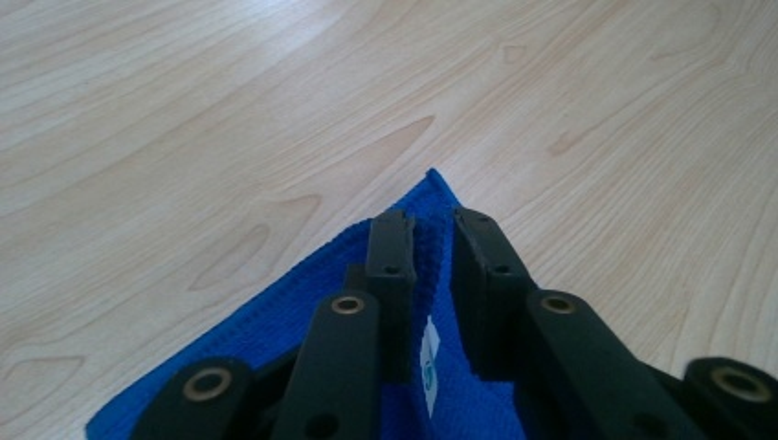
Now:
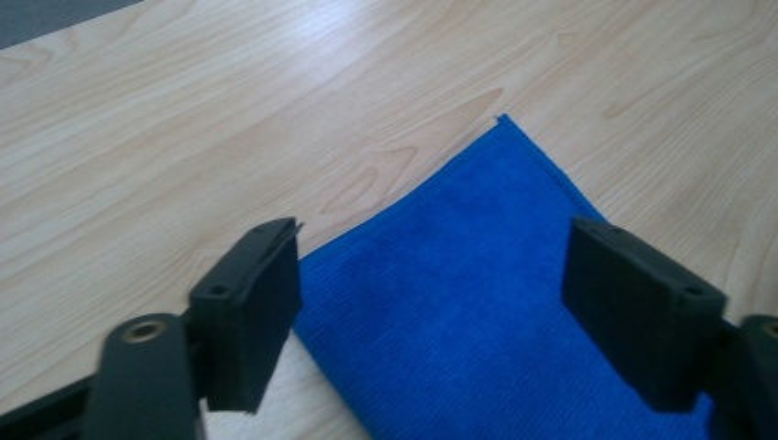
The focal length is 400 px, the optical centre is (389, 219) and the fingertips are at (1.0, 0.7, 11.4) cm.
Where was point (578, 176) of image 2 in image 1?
[516, 232]
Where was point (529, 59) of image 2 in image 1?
[469, 78]
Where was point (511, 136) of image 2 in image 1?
[436, 185]
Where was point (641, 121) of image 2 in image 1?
[591, 159]
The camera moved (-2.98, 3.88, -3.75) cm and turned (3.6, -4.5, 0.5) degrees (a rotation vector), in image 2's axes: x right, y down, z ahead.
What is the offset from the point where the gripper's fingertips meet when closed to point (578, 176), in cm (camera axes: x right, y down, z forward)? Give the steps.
In image 1: (516, 232)
Lens distortion: small
Without the rotation = (516, 232) rotated by (-3.6, 4.5, -0.5) degrees = (552, 257)
Shift in y = 257 - 176 = 81 px
Pixels from centre = 257 - 219 = 38 px
Depth = (focal length * move down - pixels from centre * move ahead) / shift = (400 * 3.88 - 38 * (-3.75)) / 81 = (1552 - (-142.5)) / 81 = 1694.5 / 81 = 20.9 cm
Right of the camera = (x - centre x) * depth / focal length = (578 - 389) * 20.9 / 400 = 9.9 cm
Down from the camera = (y - centre y) * depth / focal length = (176 - 219) * 20.9 / 400 = -2.2 cm
Offset = (right, down, depth) - fingertips = (9.9, -2.2, 20.9) - (1.0, 0.7, 11.4) = (8.9, -2.9, 9.5) cm
Between the fingers? no
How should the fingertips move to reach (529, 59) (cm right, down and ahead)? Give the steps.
In image 1: (469, 78)
Lens distortion: small
Without the rotation = (469, 78) rotated by (-3.6, 4.5, -0.5) degrees = (499, 103)
Shift in y = 103 - 59 = 44 px
Pixels from centre = 103 - 219 = -116 px
Depth = (focal length * move down - pixels from centre * move ahead) / shift = (400 * 3.88 - (-116) * (-3.75)) / 44 = (1552 - 435) / 44 = 1117 / 44 = 25.4 cm
Right of the camera = (x - centre x) * depth / focal length = (529 - 389) * 25.4 / 400 = 8.9 cm
Down from the camera = (y - centre y) * depth / focal length = (59 - 219) * 25.4 / 400 = -10.2 cm
Offset = (right, down, depth) - fingertips = (8.9, -10.2, 25.4) - (1.0, 0.7, 11.4) = (7.9, -10.9, 14.0) cm
Between the fingers? no
